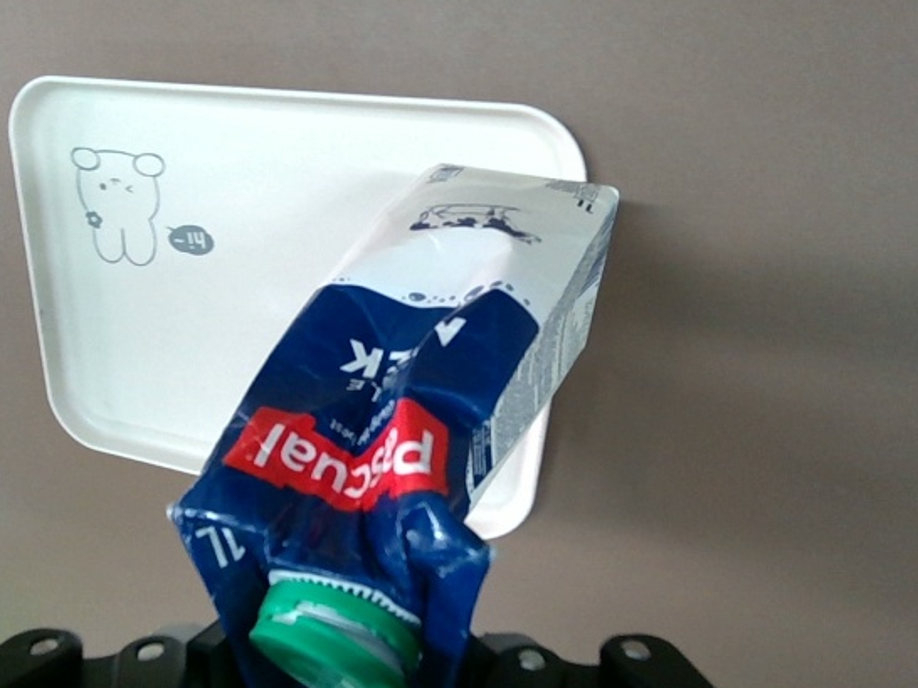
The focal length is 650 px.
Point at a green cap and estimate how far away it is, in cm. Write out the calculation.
Location: (330, 626)
Edges: (263, 603), (409, 682)
Apparent size = sqrt((409 - 263)^2 + (682 - 603)^2) = 166 px
True size ≈ 2.5 cm
Depth = focal length * true size / apparent size = 650 * 2.5 / 166 = 9.8 cm
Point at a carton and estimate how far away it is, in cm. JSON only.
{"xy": [407, 444], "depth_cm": 10.3}
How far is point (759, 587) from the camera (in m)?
0.327
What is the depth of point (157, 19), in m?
0.322
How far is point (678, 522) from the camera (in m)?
0.329
